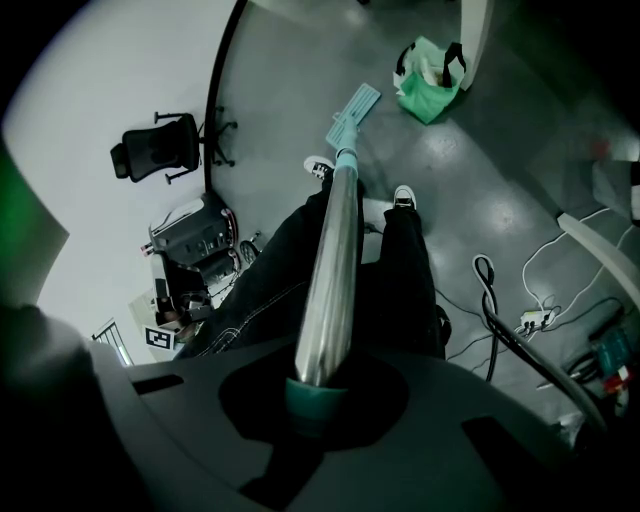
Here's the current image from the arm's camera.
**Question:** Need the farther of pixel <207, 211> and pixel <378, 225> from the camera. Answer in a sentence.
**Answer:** I think pixel <207, 211>.

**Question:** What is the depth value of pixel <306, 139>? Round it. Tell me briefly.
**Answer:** Somewhere near 0.8 metres.

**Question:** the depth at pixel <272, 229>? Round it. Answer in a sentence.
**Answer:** It's roughly 1.4 metres from the lens.

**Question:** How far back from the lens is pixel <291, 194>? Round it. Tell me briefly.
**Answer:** Estimated at 1.1 metres.

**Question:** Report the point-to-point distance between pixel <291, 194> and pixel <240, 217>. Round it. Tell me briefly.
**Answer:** Somewhere around 1.0 metres.

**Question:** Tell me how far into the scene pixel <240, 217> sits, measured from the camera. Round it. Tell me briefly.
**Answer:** About 1.7 metres.

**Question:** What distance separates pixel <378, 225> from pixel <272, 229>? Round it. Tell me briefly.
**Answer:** 1.0 metres or so.

